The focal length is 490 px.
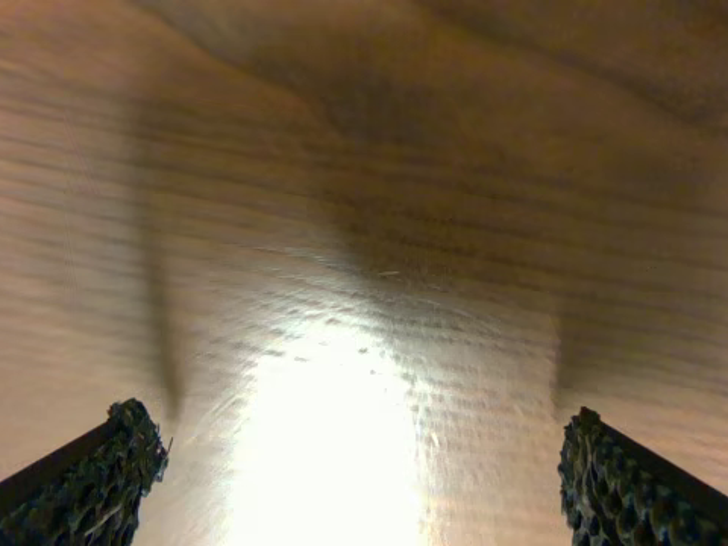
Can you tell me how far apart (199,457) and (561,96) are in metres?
0.105

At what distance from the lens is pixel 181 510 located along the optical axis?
0.116 m

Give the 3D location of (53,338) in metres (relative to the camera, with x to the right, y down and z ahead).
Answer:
(-0.065, 0.014, 0.101)

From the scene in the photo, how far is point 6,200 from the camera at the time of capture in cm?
9.3

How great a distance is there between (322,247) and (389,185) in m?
0.018

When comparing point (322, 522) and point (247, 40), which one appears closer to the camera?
point (247, 40)

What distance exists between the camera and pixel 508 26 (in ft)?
0.270

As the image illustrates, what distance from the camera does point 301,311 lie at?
0.100 metres

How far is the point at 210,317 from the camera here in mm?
101

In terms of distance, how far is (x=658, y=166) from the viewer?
0.090m

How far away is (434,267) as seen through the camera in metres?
0.097

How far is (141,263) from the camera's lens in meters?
0.097

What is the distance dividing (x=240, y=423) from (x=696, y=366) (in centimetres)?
9.8

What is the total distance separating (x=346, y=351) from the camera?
0.337ft

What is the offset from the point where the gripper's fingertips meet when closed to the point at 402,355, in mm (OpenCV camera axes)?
(10, -16, 8)

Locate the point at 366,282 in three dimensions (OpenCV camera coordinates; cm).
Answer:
(0.0, 0.2, 9.8)

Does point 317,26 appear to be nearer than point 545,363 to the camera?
Yes

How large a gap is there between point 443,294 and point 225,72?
58 mm

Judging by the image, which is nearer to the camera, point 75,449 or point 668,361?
point 75,449

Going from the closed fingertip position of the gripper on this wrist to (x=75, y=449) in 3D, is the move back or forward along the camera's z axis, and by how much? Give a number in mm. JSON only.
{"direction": "back", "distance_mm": 17}

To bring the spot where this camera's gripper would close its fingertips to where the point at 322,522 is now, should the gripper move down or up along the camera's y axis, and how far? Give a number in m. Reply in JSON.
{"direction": "down", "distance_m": 0.026}

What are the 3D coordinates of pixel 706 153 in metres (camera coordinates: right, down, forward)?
(0.062, -0.022, 0.089)

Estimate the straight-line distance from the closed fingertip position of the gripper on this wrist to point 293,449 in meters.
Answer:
0.022

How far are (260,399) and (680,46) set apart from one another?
0.339ft
